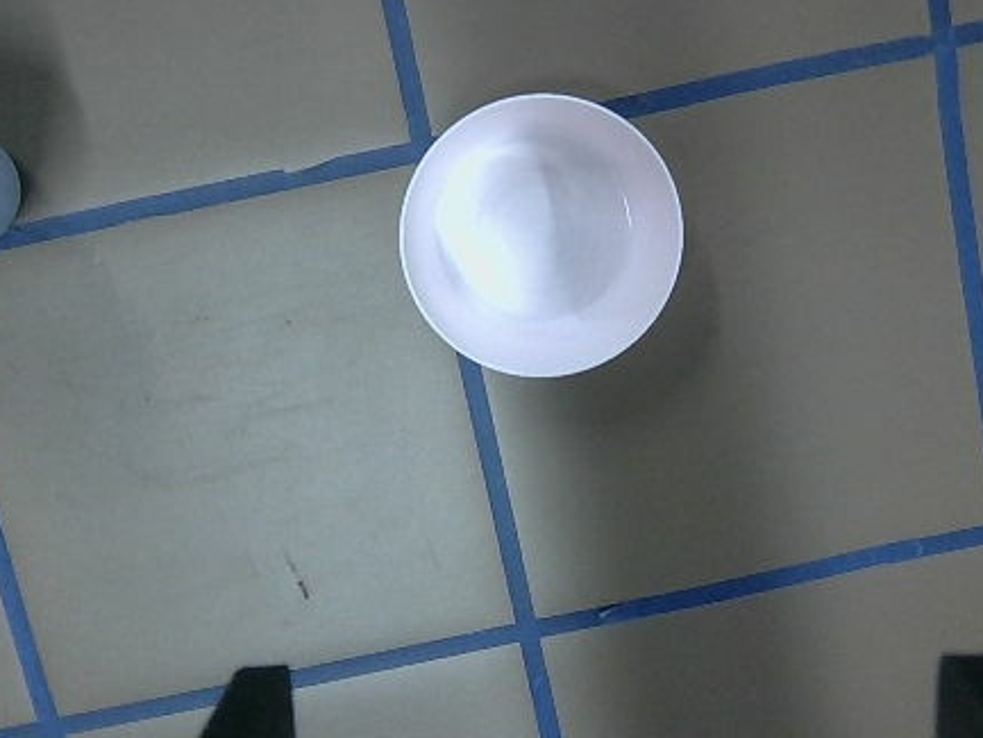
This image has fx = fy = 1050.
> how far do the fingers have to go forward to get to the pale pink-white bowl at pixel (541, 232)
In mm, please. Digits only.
333
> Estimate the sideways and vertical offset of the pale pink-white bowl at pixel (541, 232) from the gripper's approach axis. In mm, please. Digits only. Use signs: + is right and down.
(-8, -54)
